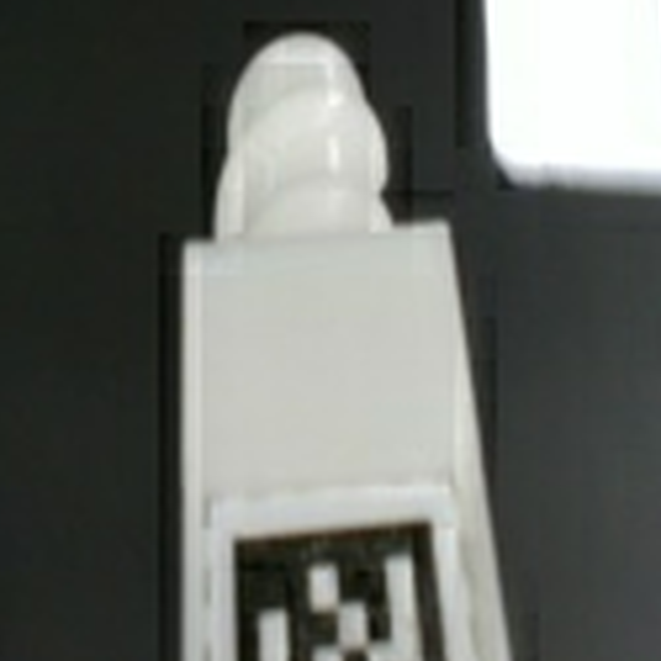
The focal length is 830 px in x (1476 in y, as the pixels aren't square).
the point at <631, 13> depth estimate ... 0.241 m.
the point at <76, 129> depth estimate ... 0.215 m.
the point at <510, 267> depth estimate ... 0.225 m.
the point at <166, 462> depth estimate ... 0.203 m.
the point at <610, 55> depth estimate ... 0.238 m.
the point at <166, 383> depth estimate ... 0.207 m.
